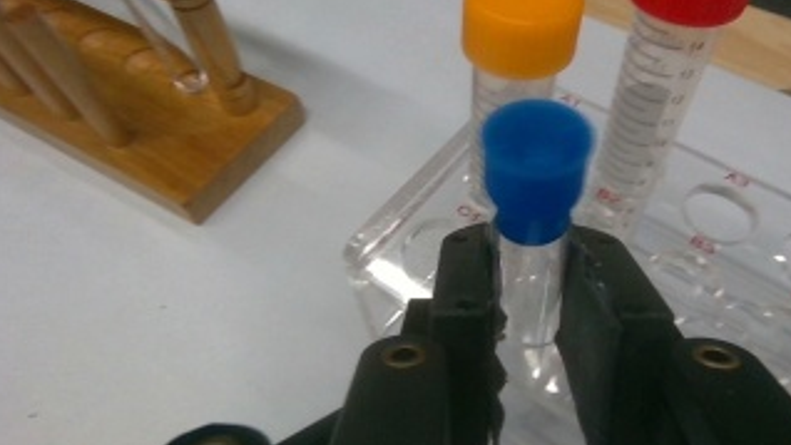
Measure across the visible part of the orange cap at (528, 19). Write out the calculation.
Actual size ≈ 1.9 cm
Opposite edges: (463, 19), (578, 19)
Size in the image = 578 − 463 = 115 px
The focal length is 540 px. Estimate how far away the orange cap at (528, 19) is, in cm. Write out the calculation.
Distance from the camera = focal length × actual size ÷ size in the image = 540 × 1.9 ÷ 115 = 8.9 cm
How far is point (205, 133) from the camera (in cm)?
21.7
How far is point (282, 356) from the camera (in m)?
0.181
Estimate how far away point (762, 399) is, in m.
0.062
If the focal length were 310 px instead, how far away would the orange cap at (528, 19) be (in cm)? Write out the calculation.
Distance from the camera = focal length × actual size ÷ size in the image = 310 × 1.9 ÷ 115 = 5.1 cm
